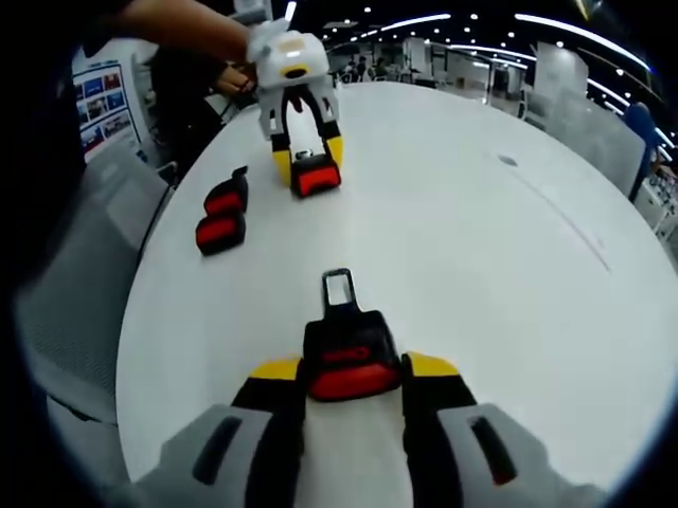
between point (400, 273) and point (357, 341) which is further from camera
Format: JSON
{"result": "point (400, 273)"}
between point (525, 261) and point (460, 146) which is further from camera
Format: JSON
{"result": "point (460, 146)"}
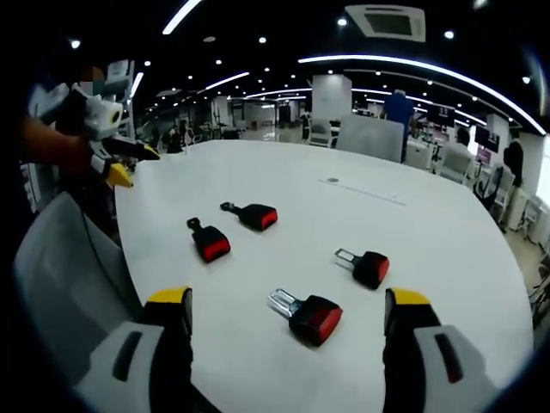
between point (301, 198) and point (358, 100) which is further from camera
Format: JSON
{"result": "point (358, 100)"}
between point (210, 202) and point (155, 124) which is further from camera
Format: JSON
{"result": "point (155, 124)"}
